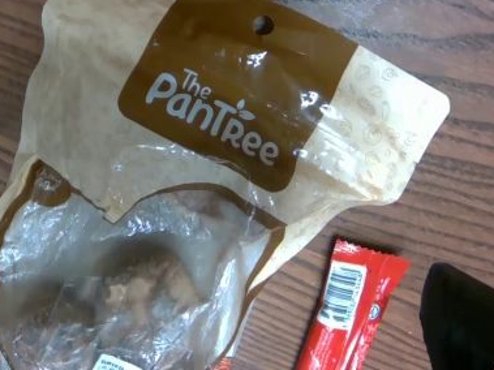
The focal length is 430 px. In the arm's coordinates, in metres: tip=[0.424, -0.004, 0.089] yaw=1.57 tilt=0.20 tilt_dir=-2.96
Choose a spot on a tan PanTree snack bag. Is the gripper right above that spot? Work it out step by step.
Tan PanTree snack bag: pixel (222, 124)
Spot straight below the gripper: (199, 181)
Offset right in the picture ≈ 0.008 m
Offset up in the picture ≈ 0.021 m
Picture right, in the arm's axes = (cos(yaw), sin(yaw)) = (cos(1.57), sin(1.57)) = (0.001, 1.000)
Picture up, in the arm's axes = (-sin(yaw), cos(yaw)) = (-1.000, 0.001)
Move = offset right × picture right + offset up × picture up = 0.008 × (0.001, 1.000) + 0.021 × (-1.000, 0.001) = (-0.021, 0.008) m
New position = tip + move = (0.424, -0.004) + (-0.021, 0.008) = (0.403, 0.004) m
Length of the move = √((-0.021)² + 0.008²) = 0.022 m
Lined up (within 0.02 m)? 0.022 ≥ 0.02, so no
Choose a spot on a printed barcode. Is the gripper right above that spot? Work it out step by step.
Printed barcode: pixel (346, 278)
Spot straight below the gripper: (199, 181)
Offset right in the picture ≈ 0.066 m
Offset up in the picture ≈ -0.053 m
Picture right, in the arm's axes = (cos(yaw), sin(yaw)) = (cos(1.57), sin(1.57)) = (0.001, 1.000)
Picture up, in the arm's axes = (-sin(yaw), cos(yaw)) = (-1.000, 0.001)
Move = offset right × picture right + offset up × picture up = 0.066 × (0.001, 1.000) + (-0.053) × (-1.000, 0.001) = (0.053, 0.066) m
New position = tip + move = (0.424, -0.004) + (0.053, 0.066) = (0.477, 0.062) m
Length of the move = √(0.053² + 0.066²) = 0.085 m
Lined up (within 0.02 m)? 0.085 ≥ 0.02, so no
